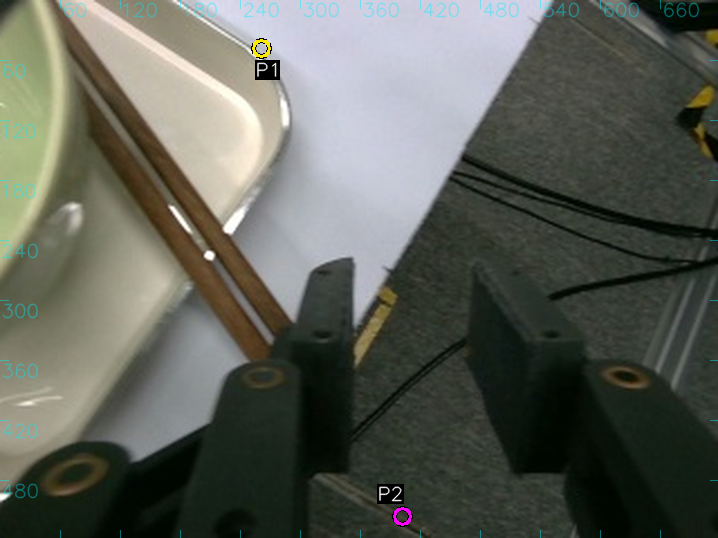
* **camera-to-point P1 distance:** 17.4 cm
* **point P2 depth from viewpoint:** 76.4 cm
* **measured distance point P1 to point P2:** 76.1 cm
